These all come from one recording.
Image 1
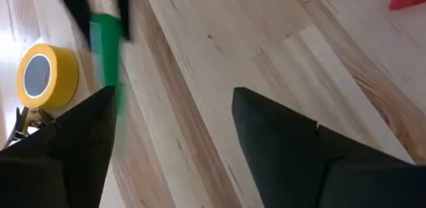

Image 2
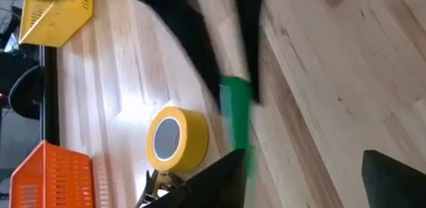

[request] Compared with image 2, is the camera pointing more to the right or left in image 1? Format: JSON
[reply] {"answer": "right"}
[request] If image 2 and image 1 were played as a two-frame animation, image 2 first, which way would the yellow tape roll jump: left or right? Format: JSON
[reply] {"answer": "left"}
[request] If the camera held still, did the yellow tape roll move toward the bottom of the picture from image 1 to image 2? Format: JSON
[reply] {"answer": "yes"}
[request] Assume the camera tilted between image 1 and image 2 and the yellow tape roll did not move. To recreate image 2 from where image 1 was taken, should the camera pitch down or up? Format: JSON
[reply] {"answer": "up"}
